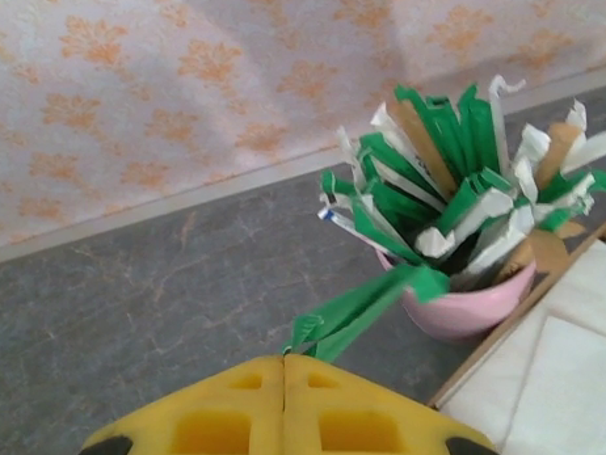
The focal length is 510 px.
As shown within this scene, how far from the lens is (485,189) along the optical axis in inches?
10.63

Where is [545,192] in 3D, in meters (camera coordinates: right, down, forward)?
(0.131, -0.020, 0.280)

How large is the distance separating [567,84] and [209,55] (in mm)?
358

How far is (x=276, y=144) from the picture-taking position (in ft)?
1.82

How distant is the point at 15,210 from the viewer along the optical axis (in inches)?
23.56

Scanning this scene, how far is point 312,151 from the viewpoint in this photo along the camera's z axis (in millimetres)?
572

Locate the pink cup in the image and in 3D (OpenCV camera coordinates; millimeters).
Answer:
(466, 306), at (100, 48, 323)

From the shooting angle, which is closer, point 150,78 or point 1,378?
point 150,78

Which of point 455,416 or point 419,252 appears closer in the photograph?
point 419,252

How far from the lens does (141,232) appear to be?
588mm

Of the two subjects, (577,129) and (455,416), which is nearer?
(577,129)

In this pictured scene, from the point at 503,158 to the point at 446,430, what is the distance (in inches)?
11.03

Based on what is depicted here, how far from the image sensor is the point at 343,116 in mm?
526

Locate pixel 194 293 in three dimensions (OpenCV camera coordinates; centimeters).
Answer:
(-11.3, 6.8, 53.8)

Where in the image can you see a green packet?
(367, 317)

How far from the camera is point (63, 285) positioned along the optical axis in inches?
23.35

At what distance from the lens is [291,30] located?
413 mm

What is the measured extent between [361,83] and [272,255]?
0.19 meters

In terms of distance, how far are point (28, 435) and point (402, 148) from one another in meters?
0.48
